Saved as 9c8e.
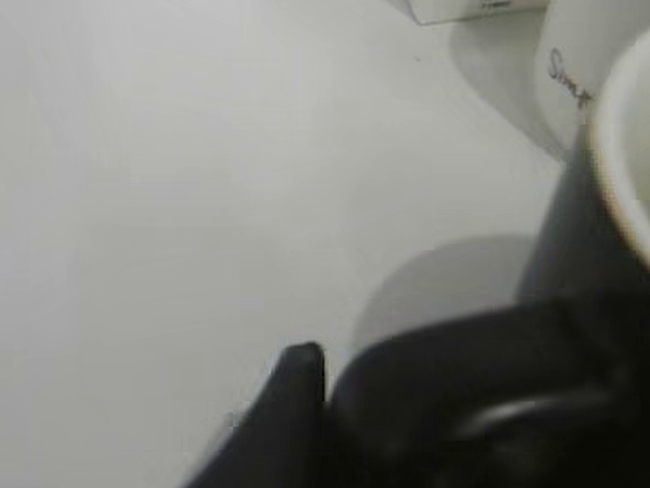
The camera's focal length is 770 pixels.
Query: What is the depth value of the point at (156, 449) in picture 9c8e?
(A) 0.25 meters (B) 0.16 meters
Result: (B)
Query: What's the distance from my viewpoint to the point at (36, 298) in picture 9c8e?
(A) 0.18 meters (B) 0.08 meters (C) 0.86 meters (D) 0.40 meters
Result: (A)
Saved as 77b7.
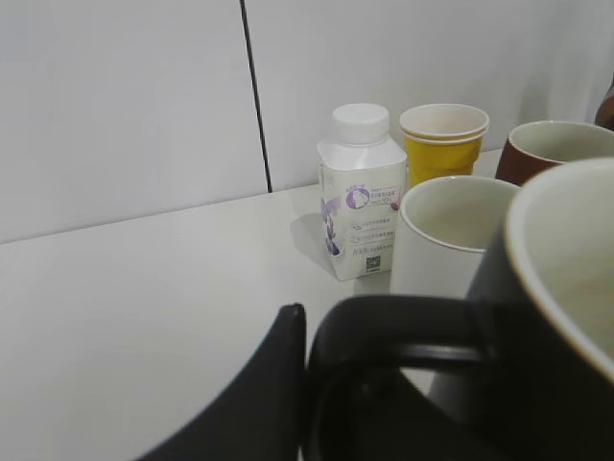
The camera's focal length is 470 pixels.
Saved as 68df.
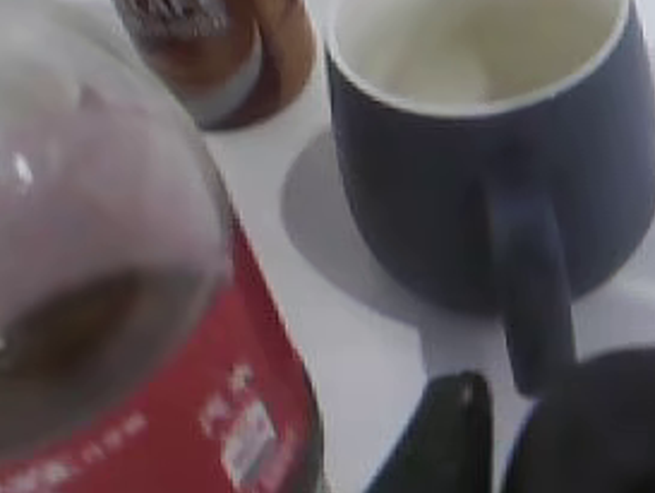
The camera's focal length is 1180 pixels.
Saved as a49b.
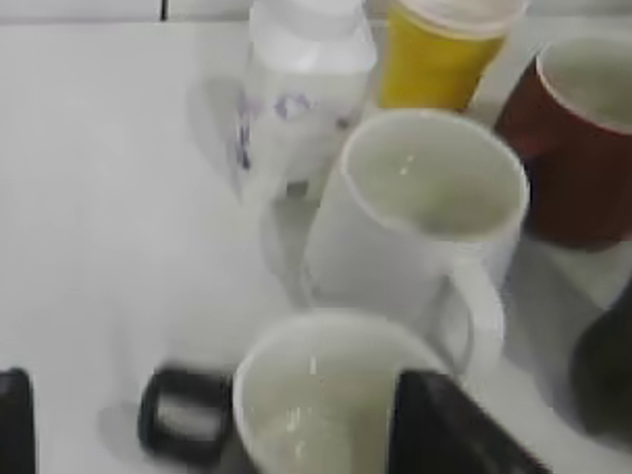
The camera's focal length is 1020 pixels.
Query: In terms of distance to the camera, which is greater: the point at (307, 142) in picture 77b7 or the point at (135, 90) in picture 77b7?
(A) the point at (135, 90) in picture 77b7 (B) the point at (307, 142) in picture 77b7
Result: (B)
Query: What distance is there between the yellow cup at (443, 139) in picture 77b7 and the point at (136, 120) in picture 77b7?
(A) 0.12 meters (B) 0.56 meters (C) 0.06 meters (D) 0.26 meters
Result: (D)
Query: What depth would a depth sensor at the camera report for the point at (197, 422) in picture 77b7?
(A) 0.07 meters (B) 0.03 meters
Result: (A)
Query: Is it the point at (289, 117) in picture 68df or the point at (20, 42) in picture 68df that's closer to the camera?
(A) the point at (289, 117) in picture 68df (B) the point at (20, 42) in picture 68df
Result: (B)
